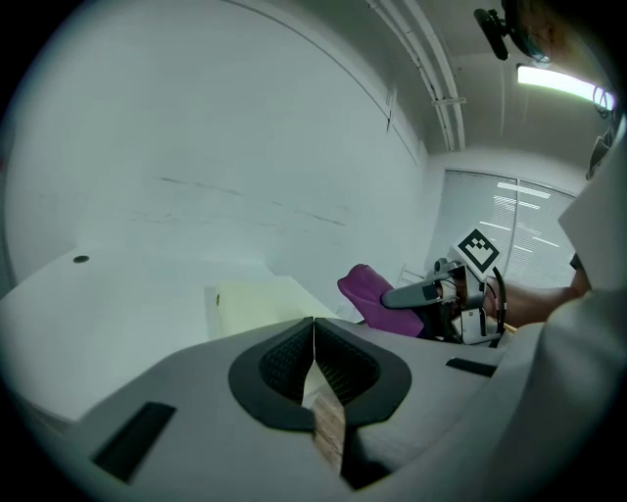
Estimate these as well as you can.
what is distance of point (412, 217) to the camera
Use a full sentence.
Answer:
The camera depth at point (412, 217) is 6.3 feet.
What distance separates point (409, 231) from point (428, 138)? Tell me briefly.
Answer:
Straight-line distance, point (409, 231) to point (428, 138): 6.3 feet.
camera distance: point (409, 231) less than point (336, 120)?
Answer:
no
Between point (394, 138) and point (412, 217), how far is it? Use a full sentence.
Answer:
A straight line from point (412, 217) to point (394, 138) would be 3.8 feet long.
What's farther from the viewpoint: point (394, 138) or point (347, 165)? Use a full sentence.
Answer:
Given point (394, 138) and point (347, 165), the farther one from the lens is point (394, 138).
